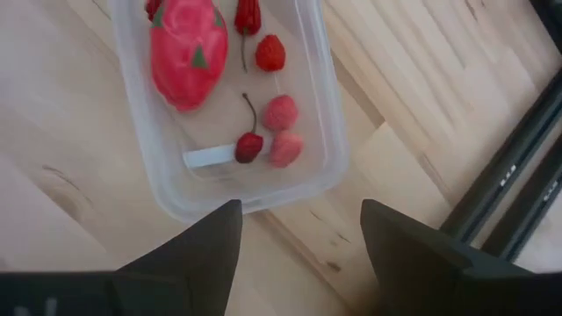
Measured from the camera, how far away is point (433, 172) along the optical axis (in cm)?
27.8

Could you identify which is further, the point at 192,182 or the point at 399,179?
the point at 399,179

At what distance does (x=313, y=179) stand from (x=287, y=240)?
0.177 feet

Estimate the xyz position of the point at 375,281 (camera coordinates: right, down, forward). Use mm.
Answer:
(86, 108, 251)

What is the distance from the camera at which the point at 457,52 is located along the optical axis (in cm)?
29.6

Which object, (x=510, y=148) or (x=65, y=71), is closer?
(x=65, y=71)

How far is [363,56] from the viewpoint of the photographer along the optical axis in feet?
0.85

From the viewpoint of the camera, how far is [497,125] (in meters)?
0.31

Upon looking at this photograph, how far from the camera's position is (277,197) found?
22.6 centimetres

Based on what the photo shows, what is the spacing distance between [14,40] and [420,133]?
0.32 meters

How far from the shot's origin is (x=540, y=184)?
0.983 ft

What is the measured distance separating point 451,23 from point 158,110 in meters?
0.30

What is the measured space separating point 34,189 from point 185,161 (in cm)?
9.3

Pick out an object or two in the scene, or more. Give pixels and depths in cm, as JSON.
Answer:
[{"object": "cherry", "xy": [250, 146], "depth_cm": 20.4}, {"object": "big pink-red fruit", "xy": [188, 48], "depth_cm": 16.5}]

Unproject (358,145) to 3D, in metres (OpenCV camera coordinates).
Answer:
(0.071, -0.013, 0.253)

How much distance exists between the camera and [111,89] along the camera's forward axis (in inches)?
7.68

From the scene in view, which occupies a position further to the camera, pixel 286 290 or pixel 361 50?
pixel 361 50

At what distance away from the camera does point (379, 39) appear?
266mm
